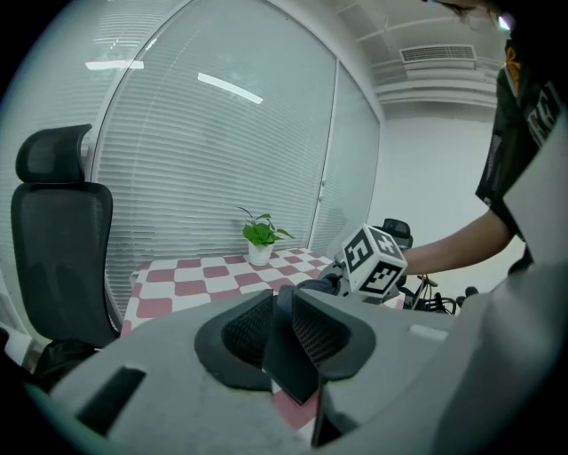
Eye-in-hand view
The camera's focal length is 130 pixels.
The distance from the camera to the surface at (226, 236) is fifty-six centimetres.
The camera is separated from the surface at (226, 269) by forty-four centimetres.
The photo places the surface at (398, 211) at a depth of one hundred thirty-five centimetres.
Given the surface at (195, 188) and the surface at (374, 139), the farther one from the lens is the surface at (374, 139).
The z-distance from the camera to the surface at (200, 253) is fifty centimetres.
